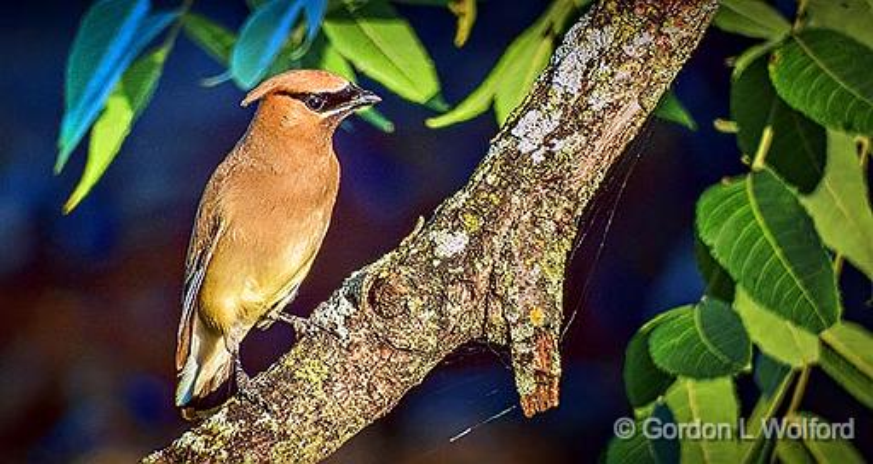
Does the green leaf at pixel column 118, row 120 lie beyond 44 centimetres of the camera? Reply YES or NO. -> YES.
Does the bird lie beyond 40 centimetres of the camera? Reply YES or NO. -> YES.
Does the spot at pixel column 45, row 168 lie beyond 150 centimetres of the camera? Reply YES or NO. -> NO.
